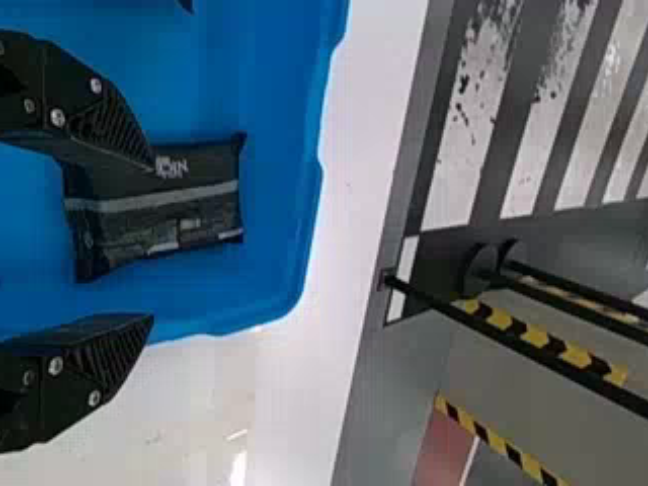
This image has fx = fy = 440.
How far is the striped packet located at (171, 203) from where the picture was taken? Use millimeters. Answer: It's roughly 293 mm from the lens.
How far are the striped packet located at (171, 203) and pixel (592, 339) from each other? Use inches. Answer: Close to 97.5 in.
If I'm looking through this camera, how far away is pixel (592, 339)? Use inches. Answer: Close to 88.5 in.
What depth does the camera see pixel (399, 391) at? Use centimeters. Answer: Approximately 238.1 cm.
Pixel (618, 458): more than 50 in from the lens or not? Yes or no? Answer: yes
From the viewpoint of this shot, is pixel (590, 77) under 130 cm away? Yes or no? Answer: no
